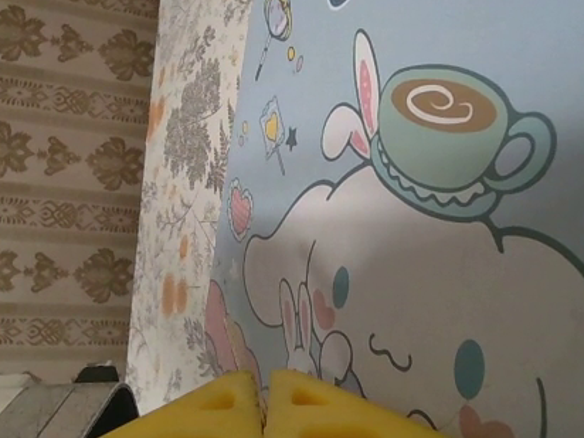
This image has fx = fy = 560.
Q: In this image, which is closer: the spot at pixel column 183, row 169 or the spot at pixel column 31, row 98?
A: the spot at pixel column 183, row 169
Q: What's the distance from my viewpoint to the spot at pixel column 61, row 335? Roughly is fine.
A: 662 mm
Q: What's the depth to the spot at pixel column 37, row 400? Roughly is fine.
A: 109 mm
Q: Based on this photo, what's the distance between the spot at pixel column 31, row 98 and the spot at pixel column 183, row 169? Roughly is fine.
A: 293 mm
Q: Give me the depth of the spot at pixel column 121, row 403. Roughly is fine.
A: 113 mm
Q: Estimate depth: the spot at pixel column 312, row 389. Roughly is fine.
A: 85 mm
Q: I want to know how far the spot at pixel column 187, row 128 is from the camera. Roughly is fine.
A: 475 mm
